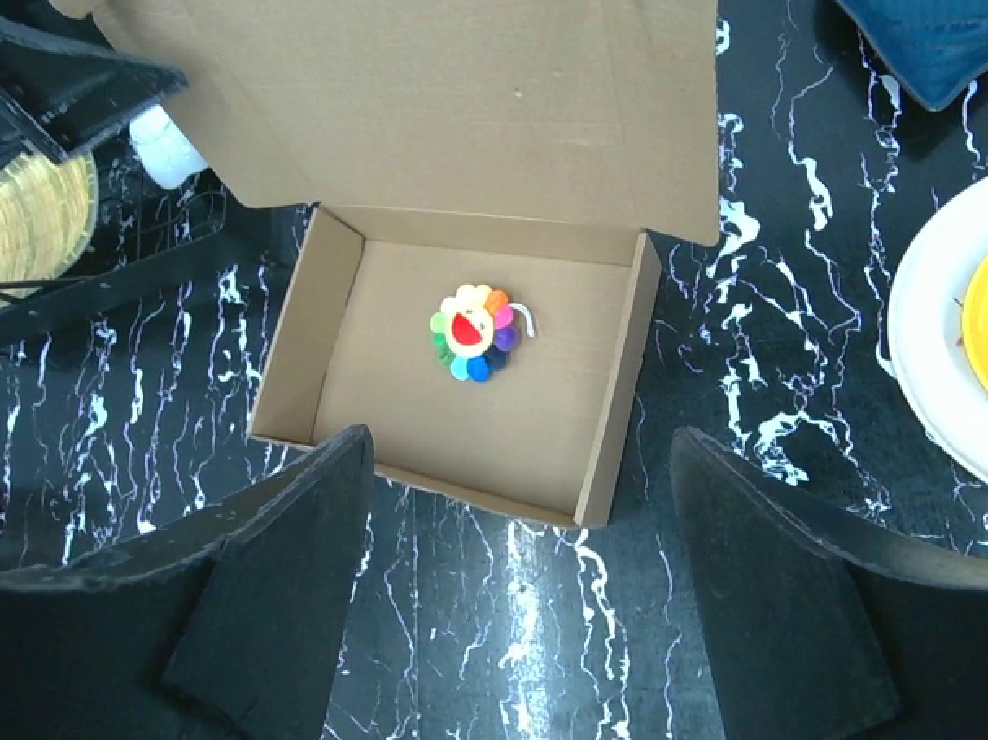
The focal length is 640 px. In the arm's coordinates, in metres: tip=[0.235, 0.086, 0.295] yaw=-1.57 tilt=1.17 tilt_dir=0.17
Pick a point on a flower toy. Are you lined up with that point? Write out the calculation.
Flower toy: at (476, 334)
Going straight down, the gripper lands at: (693, 496)
Offset right in the image ~ -0.141 m
Offset up in the image ~ 0.116 m
Image right, in the arm's axes = (cos(yaw), sin(yaw)) = (cos(-1.57), sin(-1.57)) = (0.001, -1.000)
Image up, in the arm's axes = (-sin(yaw), cos(yaw)) = (1.000, 0.001)
Move = offset right * image right + offset up * image up = -0.141 * (0.001, -1.000) + 0.116 * (1.000, 0.001) = (0.116, 0.141) m
Goal = tip + move = (0.235, 0.086) + (0.116, 0.141) = (0.351, 0.227) m
Distance to move = sqrt(0.116**2 + 0.141**2) = 0.183 m
Lined up (within 0.02 m)? 0.183 >= 0.02, so no
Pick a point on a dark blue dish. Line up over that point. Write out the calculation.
Dark blue dish: at (941, 20)
Going straight down, the gripper lands at: (693, 496)
Offset right in the image ~ 0.179 m
Offset up in the image ~ 0.292 m
Image right, in the arm's axes = (cos(yaw), sin(yaw)) = (cos(-1.57), sin(-1.57)) = (0.001, -1.000)
Image up, in the arm's axes = (-sin(yaw), cos(yaw)) = (1.000, 0.001)
Move = offset right * image right + offset up * image up = 0.179 * (0.001, -1.000) + 0.292 * (1.000, 0.001) = (0.292, -0.179) m
Goal = tip + move = (0.235, 0.086) + (0.292, -0.179) = (0.527, -0.093) m
Distance to move = sqrt(0.292**2 + (-0.179)**2) = 0.342 m
Lined up to begin with (within 0.02 m)? 0.342 >= 0.02, so no
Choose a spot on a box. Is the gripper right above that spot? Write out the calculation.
Box: at (490, 121)
Going straight down, the gripper lands at: (693, 496)
Offset right in the image ~ -0.077 m
Offset up in the image ~ 0.200 m
Image right, in the arm's axes = (cos(yaw), sin(yaw)) = (cos(-1.57), sin(-1.57)) = (0.001, -1.000)
Image up, in the arm's axes = (-sin(yaw), cos(yaw)) = (1.000, 0.001)
Move = offset right * image right + offset up * image up = -0.077 * (0.001, -1.000) + 0.200 * (1.000, 0.001) = (0.200, 0.077) m
Goal = tip + move = (0.235, 0.086) + (0.200, 0.077) = (0.435, 0.163) m
Distance to move = sqrt(0.200**2 + 0.077**2) = 0.214 m
Lined up (within 0.02 m)? 0.214 >= 0.02, so no
